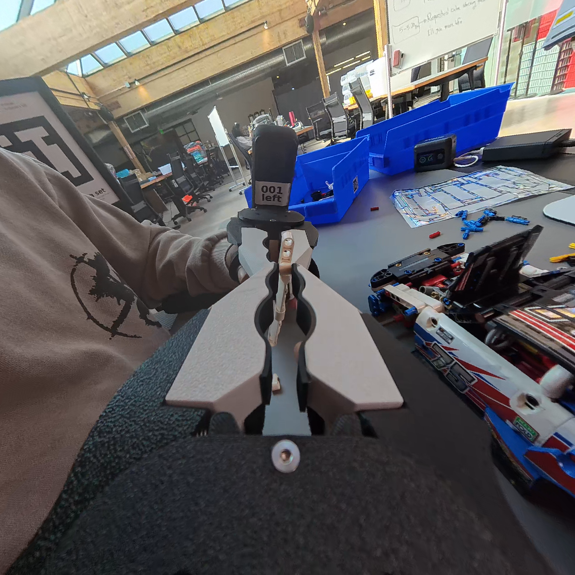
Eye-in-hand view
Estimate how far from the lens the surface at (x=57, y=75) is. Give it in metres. 4.639
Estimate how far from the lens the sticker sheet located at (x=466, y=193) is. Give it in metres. 0.408
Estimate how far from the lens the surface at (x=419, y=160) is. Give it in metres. 0.549
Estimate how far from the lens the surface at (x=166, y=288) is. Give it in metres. 0.390
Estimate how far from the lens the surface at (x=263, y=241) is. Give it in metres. 0.216
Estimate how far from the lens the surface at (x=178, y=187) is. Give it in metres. 4.340
